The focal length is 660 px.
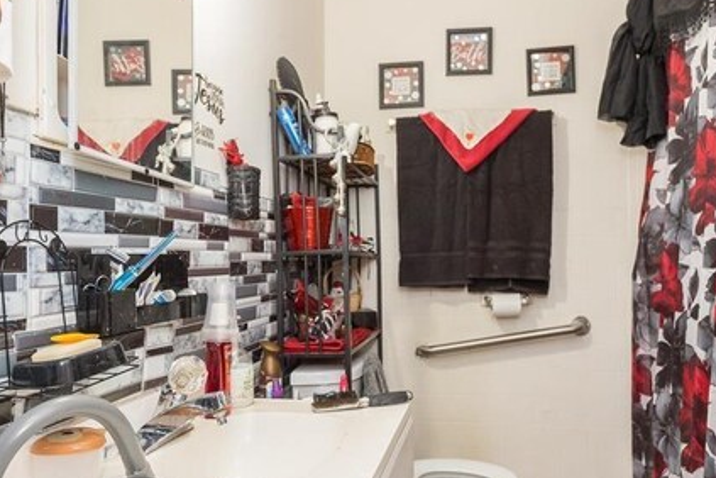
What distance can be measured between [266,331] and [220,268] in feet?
1.24

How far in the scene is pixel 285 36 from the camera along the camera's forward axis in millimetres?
2085

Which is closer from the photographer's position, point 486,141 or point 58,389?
point 58,389

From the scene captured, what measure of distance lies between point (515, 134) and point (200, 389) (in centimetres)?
168

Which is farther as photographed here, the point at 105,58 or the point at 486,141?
the point at 486,141

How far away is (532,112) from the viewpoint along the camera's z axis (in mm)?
2528

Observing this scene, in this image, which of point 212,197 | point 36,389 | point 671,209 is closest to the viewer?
point 36,389

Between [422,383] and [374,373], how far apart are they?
1.62ft

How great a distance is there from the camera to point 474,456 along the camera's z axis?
103 inches

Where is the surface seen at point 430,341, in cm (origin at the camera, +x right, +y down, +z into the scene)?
(28, 40, 264)

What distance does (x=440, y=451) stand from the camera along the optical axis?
2.62 m

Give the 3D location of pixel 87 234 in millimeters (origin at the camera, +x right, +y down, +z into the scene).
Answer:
(-427, -6, 1002)

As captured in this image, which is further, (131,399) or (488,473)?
(488,473)

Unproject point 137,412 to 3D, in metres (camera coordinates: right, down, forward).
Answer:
(-0.39, 0.31, 1.15)

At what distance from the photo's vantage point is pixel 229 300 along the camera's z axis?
4.60 feet

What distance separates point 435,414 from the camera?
2.63 meters

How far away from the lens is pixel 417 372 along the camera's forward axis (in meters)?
2.64

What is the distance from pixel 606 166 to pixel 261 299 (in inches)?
58.8

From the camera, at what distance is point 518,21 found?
2619 mm

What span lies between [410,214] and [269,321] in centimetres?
90

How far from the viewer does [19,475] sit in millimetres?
811

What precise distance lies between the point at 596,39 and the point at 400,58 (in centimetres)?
74

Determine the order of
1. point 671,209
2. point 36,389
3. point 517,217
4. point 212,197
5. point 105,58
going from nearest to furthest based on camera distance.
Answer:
1. point 36,389
2. point 105,58
3. point 212,197
4. point 671,209
5. point 517,217
